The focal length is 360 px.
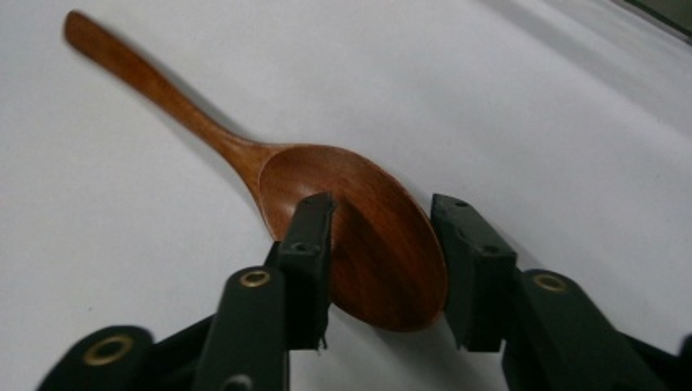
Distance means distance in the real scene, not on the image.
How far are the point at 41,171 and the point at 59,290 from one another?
0.165 feet

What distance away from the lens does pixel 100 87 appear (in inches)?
5.87

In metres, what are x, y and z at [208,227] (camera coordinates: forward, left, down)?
(0.123, 0.048, 0.011)

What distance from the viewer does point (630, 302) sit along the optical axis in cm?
9.9

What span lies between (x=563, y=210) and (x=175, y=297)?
5.00 inches

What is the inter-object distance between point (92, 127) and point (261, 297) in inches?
5.07

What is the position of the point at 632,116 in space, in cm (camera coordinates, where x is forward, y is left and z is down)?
(11.5, -9.3, -2.6)

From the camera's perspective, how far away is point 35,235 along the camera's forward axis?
13.1 cm

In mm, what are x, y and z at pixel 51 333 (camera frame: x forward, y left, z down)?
(119, 99, 47)

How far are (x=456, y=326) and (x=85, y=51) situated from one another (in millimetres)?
181

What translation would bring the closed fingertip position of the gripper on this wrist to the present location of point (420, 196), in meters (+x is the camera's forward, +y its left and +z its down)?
(0.003, -0.015, -0.006)

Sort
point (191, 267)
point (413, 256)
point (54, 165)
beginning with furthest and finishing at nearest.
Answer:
point (54, 165)
point (191, 267)
point (413, 256)

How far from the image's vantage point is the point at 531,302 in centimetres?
6.1

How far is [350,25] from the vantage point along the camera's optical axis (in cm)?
14.1

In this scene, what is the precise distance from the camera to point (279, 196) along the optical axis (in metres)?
0.099

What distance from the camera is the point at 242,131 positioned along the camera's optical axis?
0.436 feet

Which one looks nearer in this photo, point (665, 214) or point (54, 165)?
point (665, 214)

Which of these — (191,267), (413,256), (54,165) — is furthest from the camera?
(54,165)

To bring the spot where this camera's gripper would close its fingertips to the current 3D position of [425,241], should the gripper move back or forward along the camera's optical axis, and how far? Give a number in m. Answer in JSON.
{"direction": "back", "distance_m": 0.025}

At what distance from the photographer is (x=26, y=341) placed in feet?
0.390

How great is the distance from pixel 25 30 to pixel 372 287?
0.201m

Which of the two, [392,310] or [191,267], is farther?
[191,267]

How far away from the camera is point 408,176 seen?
4.66 inches

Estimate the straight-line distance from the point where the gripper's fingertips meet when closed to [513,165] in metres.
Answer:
0.048

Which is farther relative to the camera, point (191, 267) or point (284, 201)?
point (191, 267)

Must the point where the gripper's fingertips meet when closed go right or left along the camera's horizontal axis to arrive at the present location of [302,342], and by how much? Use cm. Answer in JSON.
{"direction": "left", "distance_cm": 1.7}

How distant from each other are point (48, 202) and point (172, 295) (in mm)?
67
